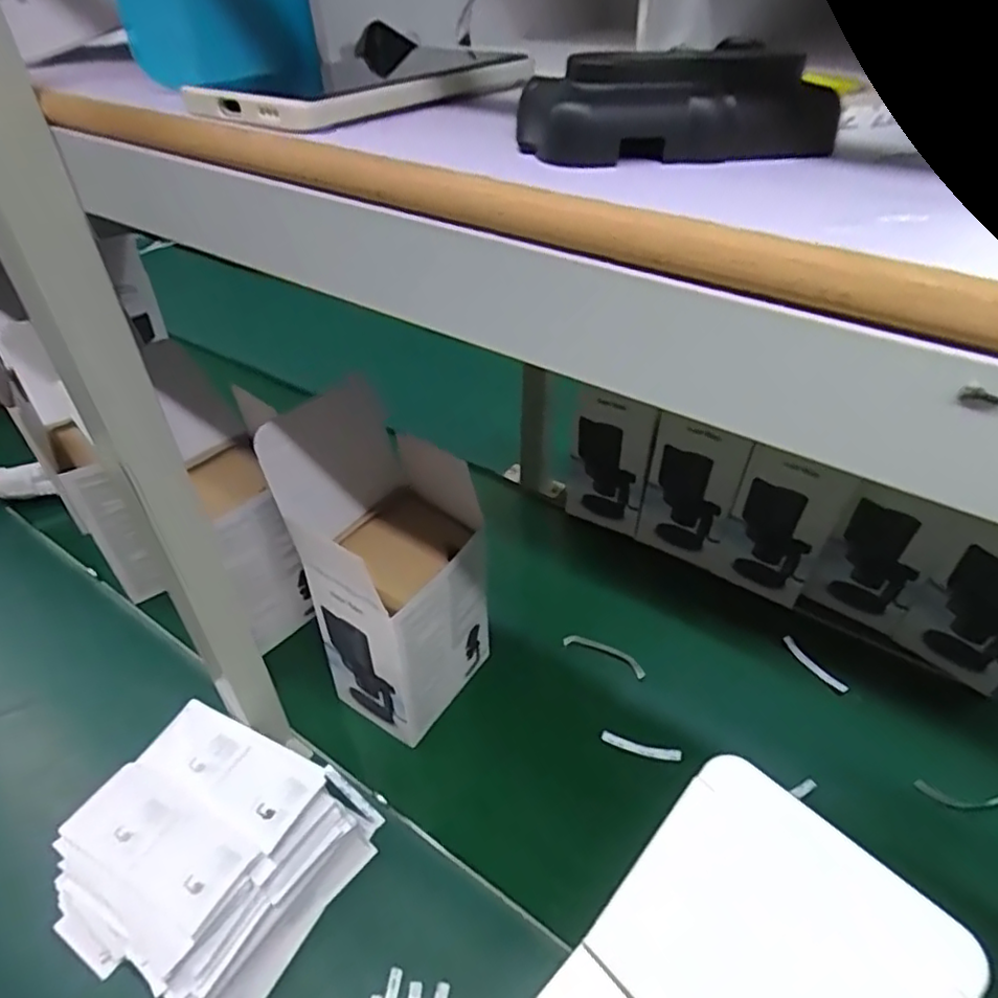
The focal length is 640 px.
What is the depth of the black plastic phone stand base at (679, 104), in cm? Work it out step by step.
Endpoints: (515, 118), (840, 102)
Real size ≈ 11.0 cm
Apparent size = √((840 - 515)² + (118 - 102)²) = 325 px
Distance from the camera = focal length · real size / apparent size = 640 · 11.0 / 325 = 21.7 cm
